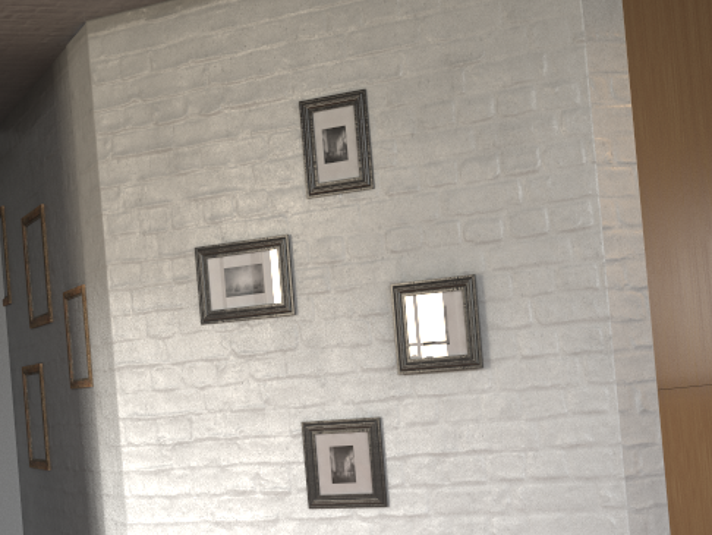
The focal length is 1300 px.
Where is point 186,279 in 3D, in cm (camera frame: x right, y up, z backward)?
(-69, -5, -528)

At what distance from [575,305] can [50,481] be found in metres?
3.26

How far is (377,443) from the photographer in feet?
16.1

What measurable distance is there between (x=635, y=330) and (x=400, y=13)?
1455 mm

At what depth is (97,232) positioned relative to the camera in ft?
18.1

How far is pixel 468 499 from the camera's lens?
4795 millimetres

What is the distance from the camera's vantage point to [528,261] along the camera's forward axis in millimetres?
4750

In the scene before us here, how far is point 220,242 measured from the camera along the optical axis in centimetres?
522

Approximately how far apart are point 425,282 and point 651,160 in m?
1.40

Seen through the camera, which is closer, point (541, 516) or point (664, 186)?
point (541, 516)

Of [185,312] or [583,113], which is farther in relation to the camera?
[185,312]

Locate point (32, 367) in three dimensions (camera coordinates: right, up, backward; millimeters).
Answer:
(-1738, -533, -6853)

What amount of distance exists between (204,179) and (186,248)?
0.29 meters

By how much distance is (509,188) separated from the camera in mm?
4789

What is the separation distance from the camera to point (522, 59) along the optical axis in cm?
479

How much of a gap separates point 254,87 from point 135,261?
2.88 ft

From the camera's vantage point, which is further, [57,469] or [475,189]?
[57,469]

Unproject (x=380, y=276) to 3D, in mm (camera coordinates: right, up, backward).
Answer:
(89, -35, -4960)

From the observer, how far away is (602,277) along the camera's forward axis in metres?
4.65

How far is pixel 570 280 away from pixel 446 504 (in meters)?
0.94

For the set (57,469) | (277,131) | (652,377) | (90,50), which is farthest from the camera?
(57,469)

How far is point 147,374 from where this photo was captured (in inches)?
210

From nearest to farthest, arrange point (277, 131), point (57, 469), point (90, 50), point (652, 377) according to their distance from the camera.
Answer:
1. point (652, 377)
2. point (277, 131)
3. point (90, 50)
4. point (57, 469)
